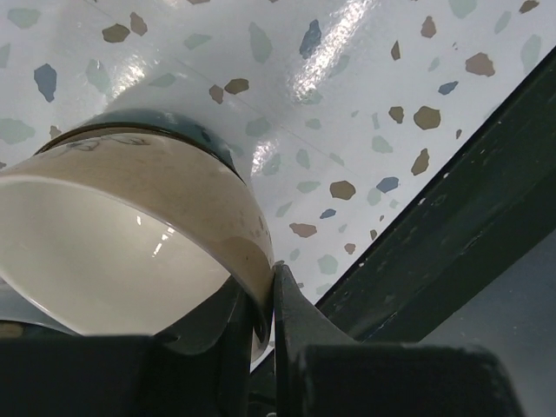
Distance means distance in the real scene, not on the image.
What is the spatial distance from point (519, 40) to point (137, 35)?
0.215 m

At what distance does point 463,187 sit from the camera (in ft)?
0.786

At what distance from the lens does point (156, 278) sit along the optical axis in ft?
0.595

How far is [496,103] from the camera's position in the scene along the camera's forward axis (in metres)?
0.214

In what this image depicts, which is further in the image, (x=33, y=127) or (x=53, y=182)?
(x=33, y=127)

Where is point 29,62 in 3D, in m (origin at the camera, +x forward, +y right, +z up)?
(0.177, -0.134, 0.078)

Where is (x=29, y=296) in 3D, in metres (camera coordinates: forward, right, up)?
(0.147, -0.112, -0.037)

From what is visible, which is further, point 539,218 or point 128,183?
point 539,218

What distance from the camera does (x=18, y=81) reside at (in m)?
0.180

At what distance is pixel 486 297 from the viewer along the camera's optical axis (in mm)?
300

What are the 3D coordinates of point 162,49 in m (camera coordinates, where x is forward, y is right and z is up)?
(0.180, -0.065, 0.087)

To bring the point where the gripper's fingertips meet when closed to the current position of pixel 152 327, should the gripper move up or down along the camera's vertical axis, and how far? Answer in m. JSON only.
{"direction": "down", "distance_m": 0.035}

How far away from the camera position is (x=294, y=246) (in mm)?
257

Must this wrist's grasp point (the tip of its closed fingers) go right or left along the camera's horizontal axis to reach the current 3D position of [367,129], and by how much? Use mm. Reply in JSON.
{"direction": "right", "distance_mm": 61}

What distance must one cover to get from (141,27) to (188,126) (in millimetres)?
56

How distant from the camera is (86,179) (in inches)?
3.53

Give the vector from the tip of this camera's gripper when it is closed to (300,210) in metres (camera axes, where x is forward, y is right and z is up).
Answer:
(0.093, 0.020, 0.025)

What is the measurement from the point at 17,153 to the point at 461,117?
0.275 meters

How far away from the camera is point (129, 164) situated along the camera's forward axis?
99mm

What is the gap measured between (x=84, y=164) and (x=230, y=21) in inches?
4.81

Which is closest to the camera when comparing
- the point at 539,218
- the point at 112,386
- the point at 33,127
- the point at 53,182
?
the point at 112,386

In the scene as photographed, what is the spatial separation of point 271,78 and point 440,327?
26.9cm

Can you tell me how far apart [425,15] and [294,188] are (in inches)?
4.94

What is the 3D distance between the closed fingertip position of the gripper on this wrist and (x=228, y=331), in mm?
70

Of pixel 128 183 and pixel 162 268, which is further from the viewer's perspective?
pixel 162 268

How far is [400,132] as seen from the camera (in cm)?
21.8

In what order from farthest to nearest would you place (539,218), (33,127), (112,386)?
(539,218)
(33,127)
(112,386)
